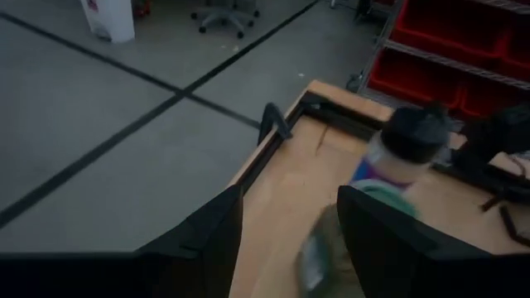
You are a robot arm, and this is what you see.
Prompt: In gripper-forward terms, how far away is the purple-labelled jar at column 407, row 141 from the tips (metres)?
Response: The approach-axis offset between the TCP and the purple-labelled jar at column 407, row 141 is 0.090 metres.

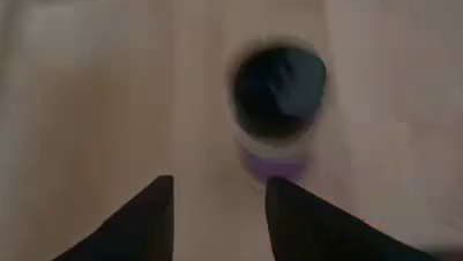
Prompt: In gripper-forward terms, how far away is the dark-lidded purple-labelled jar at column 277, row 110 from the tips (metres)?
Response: The approach-axis offset between the TCP and the dark-lidded purple-labelled jar at column 277, row 110 is 0.071 metres.

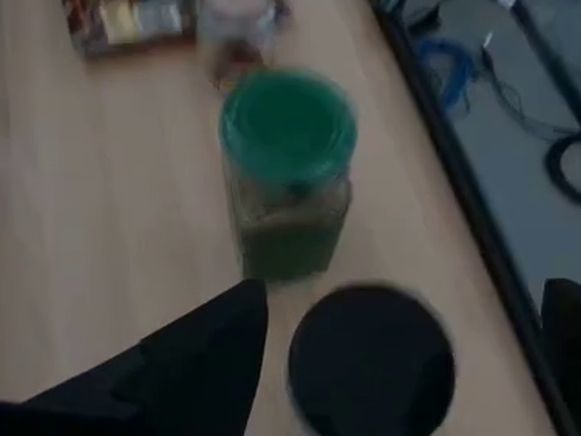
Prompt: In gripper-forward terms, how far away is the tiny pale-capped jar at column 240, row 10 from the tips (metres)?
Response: The approach-axis offset between the TCP and the tiny pale-capped jar at column 240, row 10 is 0.176 metres.

